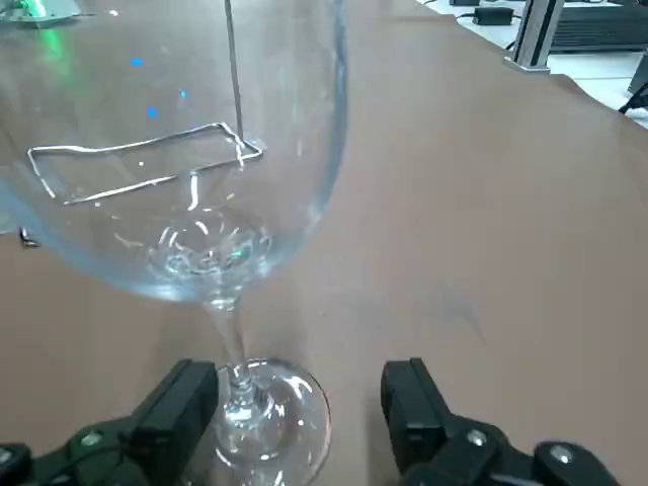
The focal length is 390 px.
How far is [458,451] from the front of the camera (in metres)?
0.089

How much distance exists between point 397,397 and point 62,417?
158 mm

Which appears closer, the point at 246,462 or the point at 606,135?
the point at 246,462

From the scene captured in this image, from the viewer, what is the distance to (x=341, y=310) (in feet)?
0.751

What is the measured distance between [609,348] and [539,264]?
6.9cm

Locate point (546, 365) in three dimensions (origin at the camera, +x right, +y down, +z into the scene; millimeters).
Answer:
(113, 61, 200)

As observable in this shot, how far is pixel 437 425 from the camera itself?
102mm

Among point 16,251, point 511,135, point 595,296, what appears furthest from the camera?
point 511,135

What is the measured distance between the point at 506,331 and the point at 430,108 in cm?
35.4

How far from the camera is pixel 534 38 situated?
0.608 meters

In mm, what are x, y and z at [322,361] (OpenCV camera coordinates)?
(-2, 59, 202)

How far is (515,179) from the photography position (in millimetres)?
349

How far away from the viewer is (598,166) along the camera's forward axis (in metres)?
0.369

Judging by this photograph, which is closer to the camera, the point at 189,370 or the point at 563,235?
the point at 189,370

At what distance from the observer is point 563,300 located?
234 mm

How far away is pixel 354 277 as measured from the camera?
0.251m

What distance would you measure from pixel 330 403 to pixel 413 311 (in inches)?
2.96

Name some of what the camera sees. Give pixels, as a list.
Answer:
- goblet (193, 151)
